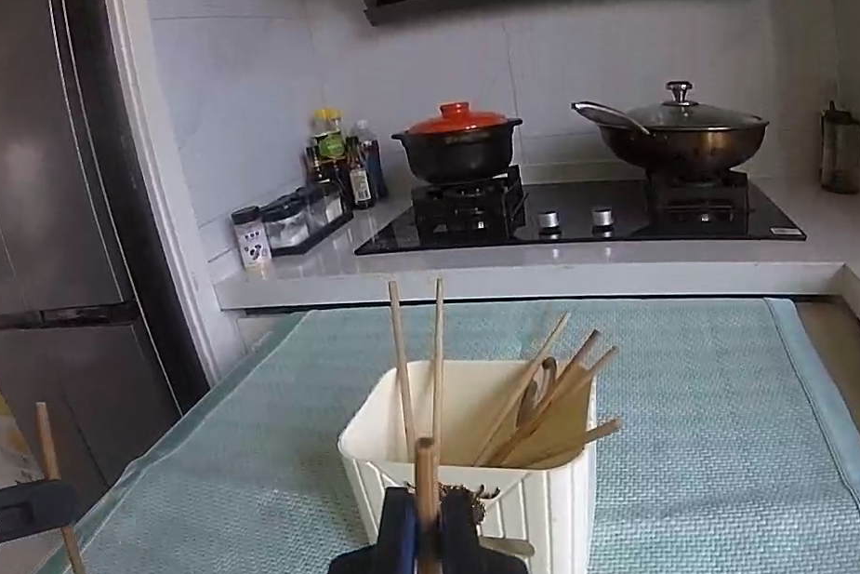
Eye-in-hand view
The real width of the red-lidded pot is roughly twenty centimetres.
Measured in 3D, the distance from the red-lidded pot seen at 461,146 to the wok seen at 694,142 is forty-one centimetres.
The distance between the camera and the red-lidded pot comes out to ninety-nine centimetres.
